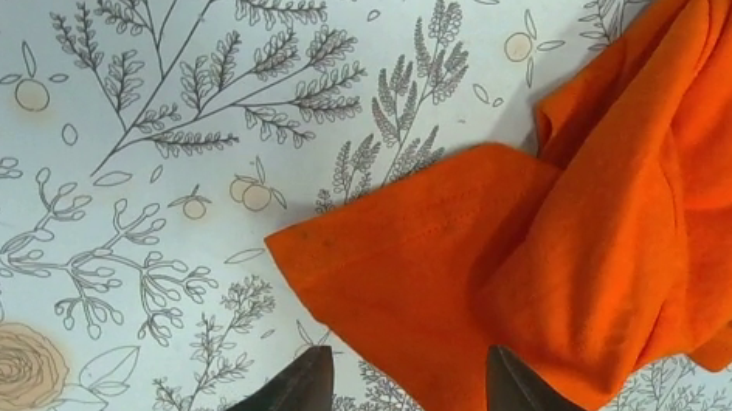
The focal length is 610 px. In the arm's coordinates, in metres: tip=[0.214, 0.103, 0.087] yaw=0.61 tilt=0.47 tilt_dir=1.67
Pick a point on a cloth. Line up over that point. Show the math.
Cloth: pixel (720, 157)
Spot straight below the gripper: (371, 268)
Error right in the image ≈ 0.118 m
Error up in the image ≈ 0.030 m
Image right, in the arm's axes = (cos(yaw), sin(yaw)) = (cos(0.61), sin(0.61)) = (0.820, 0.573)
Image up, in the arm's axes = (-sin(yaw), cos(yaw)) = (-0.573, 0.820)
Move = error right · image right + error up · image up = 0.118 · (0.820, 0.573) + 0.030 · (-0.573, 0.820) = (0.080, 0.092) m
New position = tip + move = (0.214, 0.103) + (0.080, 0.092) = (0.294, 0.195) m
Distance to move = √(0.080² + 0.092²) = 0.122 m
Lined up before moving (within 0.02 m)? 0.122 ≥ 0.02, so no
